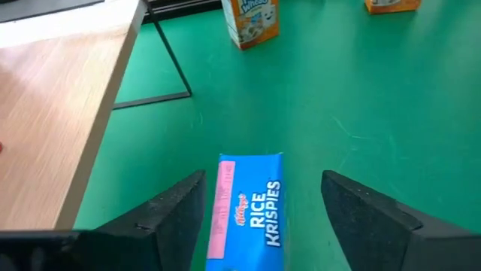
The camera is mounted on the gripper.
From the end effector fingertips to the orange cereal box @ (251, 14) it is 31.2 cm.
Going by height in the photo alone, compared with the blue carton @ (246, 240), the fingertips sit higher.
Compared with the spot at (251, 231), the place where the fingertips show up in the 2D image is higher.
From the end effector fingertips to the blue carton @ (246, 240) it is 3.4 cm.
